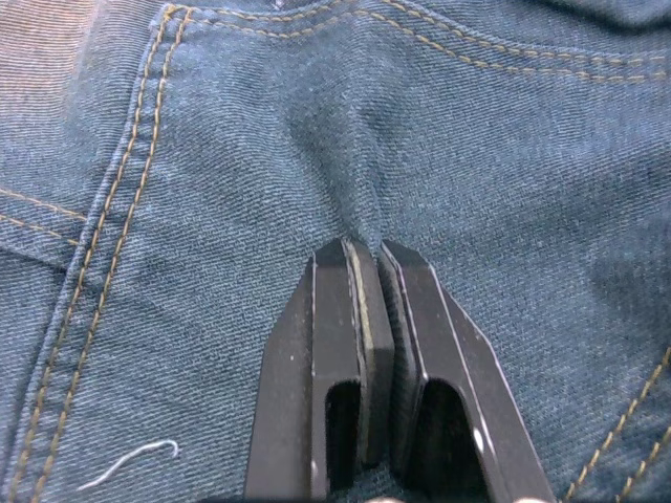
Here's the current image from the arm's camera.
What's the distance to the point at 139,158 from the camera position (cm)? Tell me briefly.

Seen from the camera, the point at 139,158 lies at a depth of 10.2 cm.

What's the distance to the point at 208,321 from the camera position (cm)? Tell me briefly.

Seen from the camera, the point at 208,321 lies at a depth of 9.2 cm.

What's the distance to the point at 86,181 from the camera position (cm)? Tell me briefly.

Seen from the camera, the point at 86,181 lies at a depth of 10.0 cm.

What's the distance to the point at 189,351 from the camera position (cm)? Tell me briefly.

Seen from the camera, the point at 189,351 lies at a depth of 8.9 cm.

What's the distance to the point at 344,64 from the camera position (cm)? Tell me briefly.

Seen from the camera, the point at 344,64 lies at a depth of 10.5 cm.

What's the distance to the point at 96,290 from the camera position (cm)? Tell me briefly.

Seen from the camera, the point at 96,290 lies at a depth of 9.1 cm.

